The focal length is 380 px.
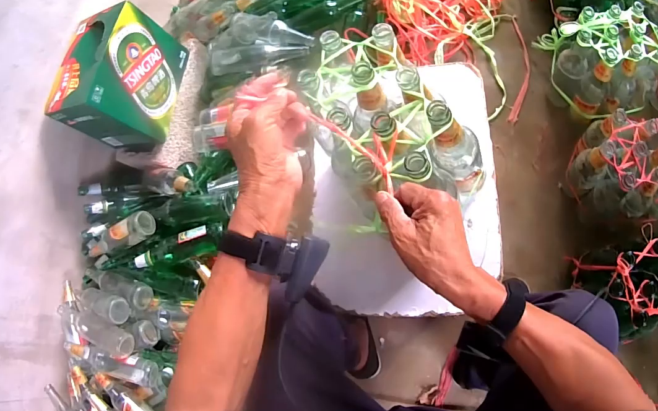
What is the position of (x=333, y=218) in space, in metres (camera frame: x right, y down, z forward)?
(0.008, 0.024, 0.677)

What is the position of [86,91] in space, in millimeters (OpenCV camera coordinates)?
(-526, -249, 682)

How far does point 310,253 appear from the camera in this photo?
1.235ft

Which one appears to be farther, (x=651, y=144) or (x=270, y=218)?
(x=651, y=144)

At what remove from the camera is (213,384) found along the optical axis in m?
0.30

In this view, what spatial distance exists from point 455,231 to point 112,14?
883 mm

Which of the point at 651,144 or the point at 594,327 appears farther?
the point at 651,144

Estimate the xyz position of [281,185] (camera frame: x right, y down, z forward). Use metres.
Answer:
(-0.044, -0.018, 0.353)

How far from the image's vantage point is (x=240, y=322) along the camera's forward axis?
331mm

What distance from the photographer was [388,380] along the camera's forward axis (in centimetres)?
80.2

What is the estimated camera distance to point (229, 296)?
32.9 centimetres

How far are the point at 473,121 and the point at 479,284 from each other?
0.39 m

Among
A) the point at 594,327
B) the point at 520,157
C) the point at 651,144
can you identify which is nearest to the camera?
the point at 594,327

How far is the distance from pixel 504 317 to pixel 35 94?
106.4cm

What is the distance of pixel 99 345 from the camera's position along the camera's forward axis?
2.419 ft

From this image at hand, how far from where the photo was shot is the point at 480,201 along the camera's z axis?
60.1 cm

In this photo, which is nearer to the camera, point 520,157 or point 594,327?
point 594,327

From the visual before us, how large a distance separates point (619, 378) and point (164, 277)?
0.96m

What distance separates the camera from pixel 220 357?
0.31 metres

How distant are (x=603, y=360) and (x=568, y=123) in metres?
0.66

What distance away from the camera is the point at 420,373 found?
78.0 cm

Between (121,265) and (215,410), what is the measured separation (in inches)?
26.77

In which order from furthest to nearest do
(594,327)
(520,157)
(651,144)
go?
(520,157)
(651,144)
(594,327)
